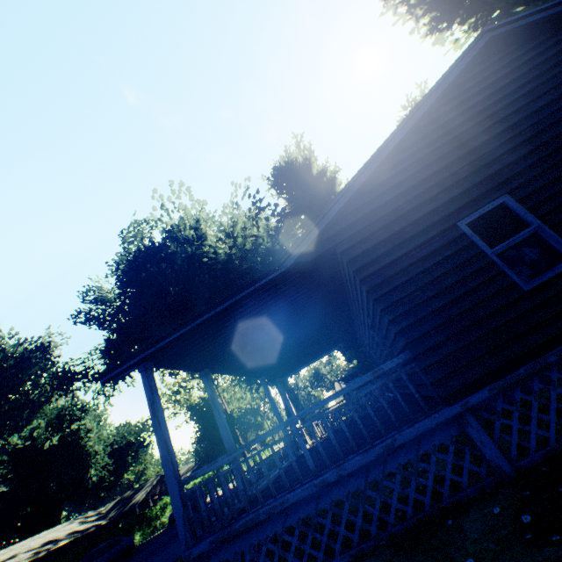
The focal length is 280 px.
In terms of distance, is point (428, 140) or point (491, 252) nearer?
point (491, 252)

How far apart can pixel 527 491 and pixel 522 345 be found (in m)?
1.98

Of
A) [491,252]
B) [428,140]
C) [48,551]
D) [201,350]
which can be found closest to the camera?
[491,252]

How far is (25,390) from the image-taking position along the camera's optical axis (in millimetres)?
26641

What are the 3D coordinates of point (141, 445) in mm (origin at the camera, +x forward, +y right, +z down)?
(49938, -24735, 29260)

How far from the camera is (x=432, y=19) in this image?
11.8m

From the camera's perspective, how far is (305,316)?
28.6 ft

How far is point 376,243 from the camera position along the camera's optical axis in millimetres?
5613

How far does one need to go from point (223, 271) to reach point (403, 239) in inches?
784

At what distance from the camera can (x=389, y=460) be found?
442 centimetres

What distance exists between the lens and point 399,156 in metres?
6.15

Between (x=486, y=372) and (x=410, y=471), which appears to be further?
(x=410, y=471)

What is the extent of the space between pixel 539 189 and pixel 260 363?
927cm

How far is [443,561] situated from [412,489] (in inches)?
44.9

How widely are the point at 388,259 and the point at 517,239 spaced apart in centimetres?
216

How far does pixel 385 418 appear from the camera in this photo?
796 cm

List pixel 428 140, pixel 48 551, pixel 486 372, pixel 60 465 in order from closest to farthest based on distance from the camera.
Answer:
pixel 486 372 → pixel 428 140 → pixel 48 551 → pixel 60 465

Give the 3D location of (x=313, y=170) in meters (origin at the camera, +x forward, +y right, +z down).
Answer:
(21.20, 2.42, -8.32)

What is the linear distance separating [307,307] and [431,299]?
3750 mm

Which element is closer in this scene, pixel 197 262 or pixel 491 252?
pixel 491 252

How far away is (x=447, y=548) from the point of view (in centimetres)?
324

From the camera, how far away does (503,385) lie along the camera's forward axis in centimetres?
416

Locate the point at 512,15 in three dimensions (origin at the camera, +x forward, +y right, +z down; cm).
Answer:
(930, 766, -880)
